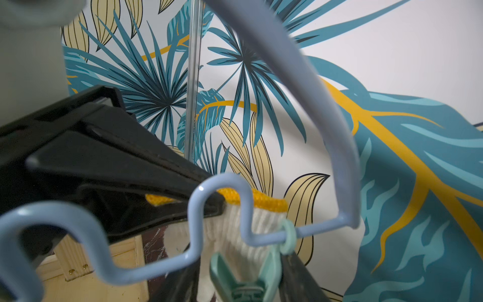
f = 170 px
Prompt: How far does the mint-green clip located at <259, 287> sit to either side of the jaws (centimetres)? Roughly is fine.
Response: 1 cm right.

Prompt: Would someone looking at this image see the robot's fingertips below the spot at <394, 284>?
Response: No.

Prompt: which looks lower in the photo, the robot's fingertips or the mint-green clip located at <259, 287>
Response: The mint-green clip located at <259, 287>.

